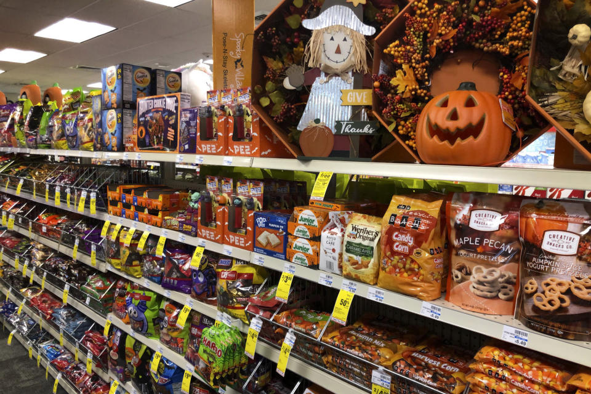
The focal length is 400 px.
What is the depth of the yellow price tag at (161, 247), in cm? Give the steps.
Opposite edges: (162, 235), (158, 256)
Real size ≈ 12.5 cm
Size in pixels = √((162 - 158)² + (256 - 235)²) = 21 px
Distance from the camera = focal length · real size / size in pixels = 400 · 12.5 / 21 = 238.1 cm
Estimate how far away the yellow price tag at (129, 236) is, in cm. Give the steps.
Opposite edges: (132, 227), (125, 246)
Real size ≈ 12.9 cm
Size in pixels = √((132 - 125)² + (246 - 227)²) = 20 px
Distance from the camera = focal length · real size / size in pixels = 400 · 12.9 / 20 = 258.0 cm
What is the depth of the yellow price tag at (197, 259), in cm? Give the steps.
Opposite edges: (200, 246), (193, 269)
Real size ≈ 12.5 cm
Size in pixels = √((200 - 193)² + (269 - 246)²) = 24 px
Distance from the camera = focal length · real size / size in pixels = 400 · 12.5 / 24 = 208.3 cm
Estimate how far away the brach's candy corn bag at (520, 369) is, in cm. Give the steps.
Opposite edges: (477, 352), (568, 390)
Real size ≈ 28.1 cm
Size in pixels = √((568 - 477)² + (390 - 352)²) = 99 px
Distance from the camera = focal length · real size / size in pixels = 400 · 28.1 / 99 = 113.5 cm
